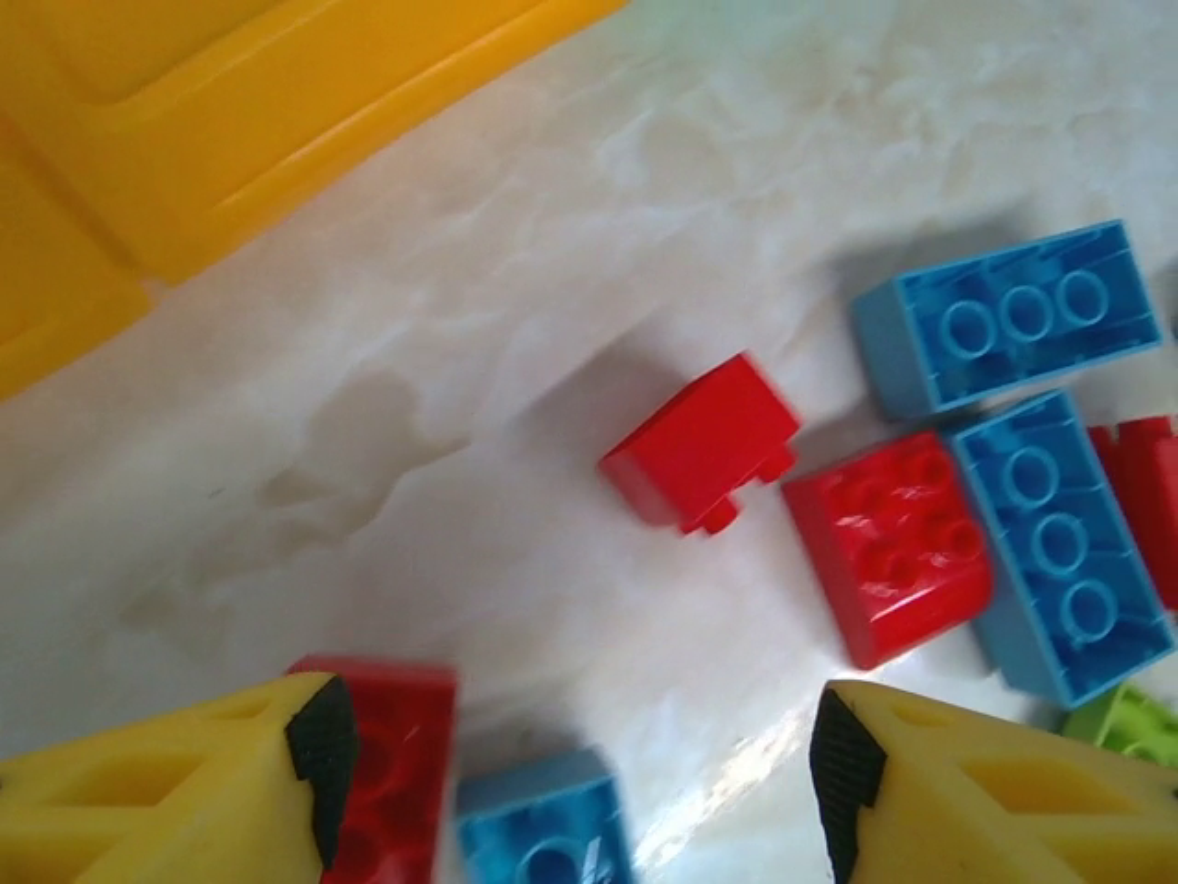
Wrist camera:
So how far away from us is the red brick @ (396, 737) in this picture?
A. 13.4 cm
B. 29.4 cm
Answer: A
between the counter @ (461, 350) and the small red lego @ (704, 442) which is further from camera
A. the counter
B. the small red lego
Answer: A
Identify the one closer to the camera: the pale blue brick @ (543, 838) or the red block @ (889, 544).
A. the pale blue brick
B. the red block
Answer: A
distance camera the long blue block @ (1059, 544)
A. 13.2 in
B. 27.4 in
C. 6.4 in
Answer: C
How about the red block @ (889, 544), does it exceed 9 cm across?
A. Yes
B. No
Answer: B
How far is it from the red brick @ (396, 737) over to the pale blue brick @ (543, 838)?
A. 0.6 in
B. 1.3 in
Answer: B
